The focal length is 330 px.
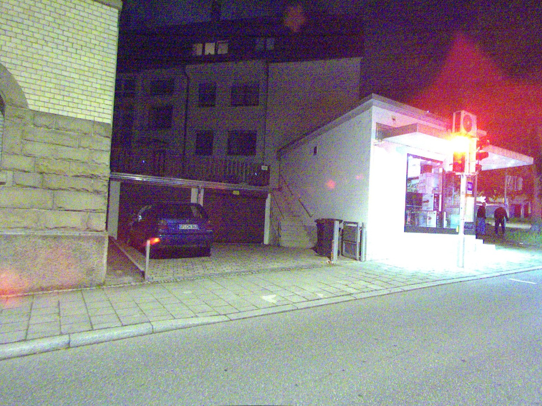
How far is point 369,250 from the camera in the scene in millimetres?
9112

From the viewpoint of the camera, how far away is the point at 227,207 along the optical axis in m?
13.2

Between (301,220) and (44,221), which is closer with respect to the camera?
(44,221)

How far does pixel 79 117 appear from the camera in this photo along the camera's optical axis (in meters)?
5.31

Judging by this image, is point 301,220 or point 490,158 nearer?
point 490,158

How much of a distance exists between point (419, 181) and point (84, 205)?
10.0 m

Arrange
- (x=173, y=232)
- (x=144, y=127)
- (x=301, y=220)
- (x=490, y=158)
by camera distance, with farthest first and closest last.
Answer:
(x=144, y=127) > (x=301, y=220) > (x=490, y=158) > (x=173, y=232)

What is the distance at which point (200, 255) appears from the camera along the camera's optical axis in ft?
27.8

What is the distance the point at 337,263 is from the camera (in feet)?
26.4

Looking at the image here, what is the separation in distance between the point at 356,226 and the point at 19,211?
7.44 metres

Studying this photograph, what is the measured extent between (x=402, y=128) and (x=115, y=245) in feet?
27.0

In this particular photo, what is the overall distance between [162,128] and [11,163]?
14904 millimetres

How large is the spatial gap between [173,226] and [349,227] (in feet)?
15.6

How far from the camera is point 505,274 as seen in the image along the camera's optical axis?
25.8 feet

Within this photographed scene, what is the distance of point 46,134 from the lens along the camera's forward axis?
5.06 m

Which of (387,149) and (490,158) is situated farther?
(490,158)

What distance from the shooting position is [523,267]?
29.3 feet

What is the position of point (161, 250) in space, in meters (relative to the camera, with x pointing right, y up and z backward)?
(-3.05, -1.27, -9.18)

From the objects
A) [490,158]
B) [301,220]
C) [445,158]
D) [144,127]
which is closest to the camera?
[445,158]

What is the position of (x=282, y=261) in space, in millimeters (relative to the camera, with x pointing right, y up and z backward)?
(260, -1357, -8014)

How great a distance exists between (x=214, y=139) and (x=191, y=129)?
1.60m

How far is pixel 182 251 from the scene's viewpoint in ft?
29.6

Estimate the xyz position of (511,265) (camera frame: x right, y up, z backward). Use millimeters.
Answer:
(6207, -1567, -8887)
